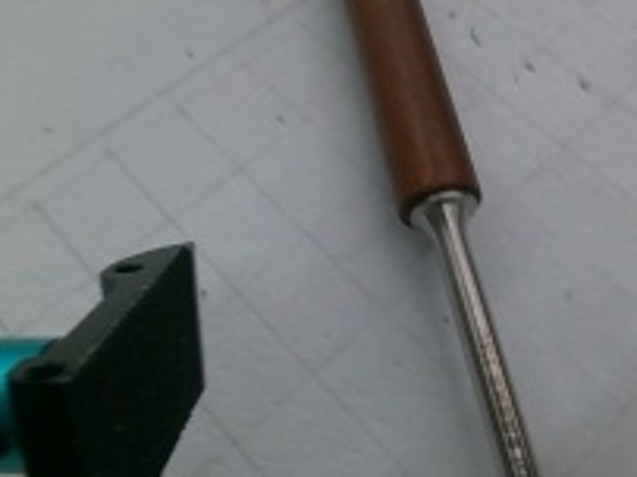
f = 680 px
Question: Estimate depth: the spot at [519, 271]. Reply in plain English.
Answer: The picture puts the spot at [519, 271] at a depth of 0.144m.

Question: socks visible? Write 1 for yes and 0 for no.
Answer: 0

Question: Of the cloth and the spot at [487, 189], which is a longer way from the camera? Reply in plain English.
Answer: This photo doesn't show any cloth.

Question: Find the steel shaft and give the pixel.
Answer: [500, 428]

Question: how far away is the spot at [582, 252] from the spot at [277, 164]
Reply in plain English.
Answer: The segment joining the spot at [277, 164] and the spot at [582, 252] has a length of 0.072m.

